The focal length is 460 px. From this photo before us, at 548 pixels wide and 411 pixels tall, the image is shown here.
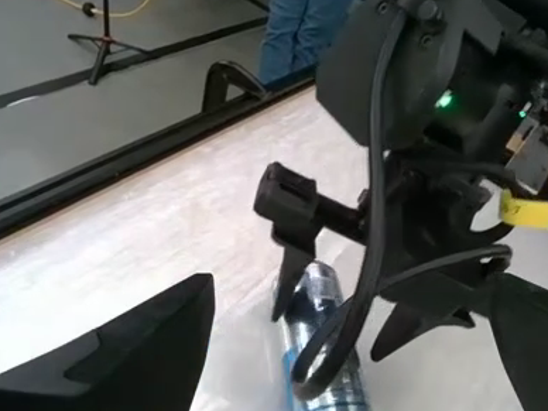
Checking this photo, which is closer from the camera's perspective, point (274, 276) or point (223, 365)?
point (223, 365)

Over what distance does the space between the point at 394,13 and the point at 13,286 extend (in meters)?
0.318

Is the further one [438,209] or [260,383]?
[260,383]

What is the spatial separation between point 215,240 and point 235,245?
1.8cm

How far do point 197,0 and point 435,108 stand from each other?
9.974 feet

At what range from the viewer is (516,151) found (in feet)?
2.023

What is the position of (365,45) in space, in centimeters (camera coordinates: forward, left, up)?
(19.7, -4.0, 6.9)

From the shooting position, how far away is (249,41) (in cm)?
267.3

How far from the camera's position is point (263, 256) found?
16.29 inches

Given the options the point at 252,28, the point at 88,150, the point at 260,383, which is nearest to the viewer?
the point at 260,383

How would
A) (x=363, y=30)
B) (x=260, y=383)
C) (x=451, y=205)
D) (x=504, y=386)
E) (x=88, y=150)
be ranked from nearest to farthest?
(x=363, y=30) → (x=451, y=205) → (x=260, y=383) → (x=504, y=386) → (x=88, y=150)

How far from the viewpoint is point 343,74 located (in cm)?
20.4

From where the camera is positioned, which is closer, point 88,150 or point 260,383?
point 260,383

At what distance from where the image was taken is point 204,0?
293.0cm

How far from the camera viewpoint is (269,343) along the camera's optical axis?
1.157 ft

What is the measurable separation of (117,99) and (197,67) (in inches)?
19.45

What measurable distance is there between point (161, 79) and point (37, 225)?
1938 millimetres

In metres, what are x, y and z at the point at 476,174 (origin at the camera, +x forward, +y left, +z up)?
(0.219, -0.100, 0.015)

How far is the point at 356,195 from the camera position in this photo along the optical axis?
50.2 centimetres

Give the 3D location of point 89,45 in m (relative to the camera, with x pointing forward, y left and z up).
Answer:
(2.266, 0.882, 0.768)

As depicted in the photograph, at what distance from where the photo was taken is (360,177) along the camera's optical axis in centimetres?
52.6

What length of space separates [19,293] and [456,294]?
301mm

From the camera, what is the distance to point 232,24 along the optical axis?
9.105 ft
